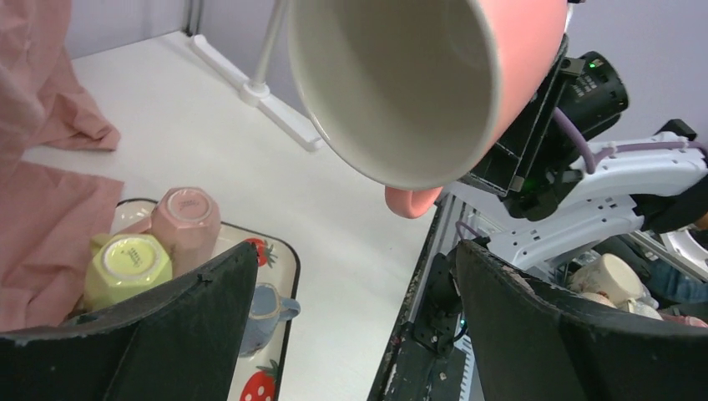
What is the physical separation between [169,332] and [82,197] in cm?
49.3

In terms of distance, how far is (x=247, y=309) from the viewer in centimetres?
13.4

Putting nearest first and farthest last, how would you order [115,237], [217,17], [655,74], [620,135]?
[115,237], [655,74], [620,135], [217,17]

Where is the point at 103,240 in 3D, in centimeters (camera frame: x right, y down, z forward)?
(-27.6, 4.1, 38.4)

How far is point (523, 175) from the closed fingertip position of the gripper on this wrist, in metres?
0.136

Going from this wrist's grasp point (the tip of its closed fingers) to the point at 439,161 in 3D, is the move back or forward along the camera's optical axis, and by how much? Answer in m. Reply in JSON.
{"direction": "back", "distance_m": 0.021}

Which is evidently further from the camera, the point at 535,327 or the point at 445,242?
the point at 445,242

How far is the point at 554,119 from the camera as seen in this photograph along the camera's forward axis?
0.910 ft

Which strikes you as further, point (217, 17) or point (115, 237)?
point (217, 17)

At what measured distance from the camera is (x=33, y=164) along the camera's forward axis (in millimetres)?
464

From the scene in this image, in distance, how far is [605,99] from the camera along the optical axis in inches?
10.65

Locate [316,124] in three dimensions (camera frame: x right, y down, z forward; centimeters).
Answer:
(-1.7, -3.0, 13.9)

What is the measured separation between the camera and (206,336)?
0.322 ft

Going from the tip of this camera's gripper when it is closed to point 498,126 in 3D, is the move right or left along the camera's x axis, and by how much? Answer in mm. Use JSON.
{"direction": "right", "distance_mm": 41}

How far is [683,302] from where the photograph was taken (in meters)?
1.297

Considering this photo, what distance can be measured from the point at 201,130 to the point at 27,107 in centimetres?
31.2

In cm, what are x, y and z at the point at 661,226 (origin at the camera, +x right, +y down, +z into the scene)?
(38.7, 3.2, 45.8)

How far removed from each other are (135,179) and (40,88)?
0.152m

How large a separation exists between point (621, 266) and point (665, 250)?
59.8 cm

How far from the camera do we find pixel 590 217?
47.8 cm

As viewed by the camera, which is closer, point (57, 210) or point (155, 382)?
point (155, 382)

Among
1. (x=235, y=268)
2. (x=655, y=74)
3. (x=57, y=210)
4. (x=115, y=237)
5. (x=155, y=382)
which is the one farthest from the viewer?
(x=655, y=74)

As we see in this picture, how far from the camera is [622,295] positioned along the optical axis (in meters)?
0.714

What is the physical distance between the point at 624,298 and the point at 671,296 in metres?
0.843

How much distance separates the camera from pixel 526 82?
0.104m

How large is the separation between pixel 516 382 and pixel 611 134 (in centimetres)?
73.0

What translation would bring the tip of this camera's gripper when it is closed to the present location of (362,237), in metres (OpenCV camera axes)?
(0.007, 0.046, 0.498)
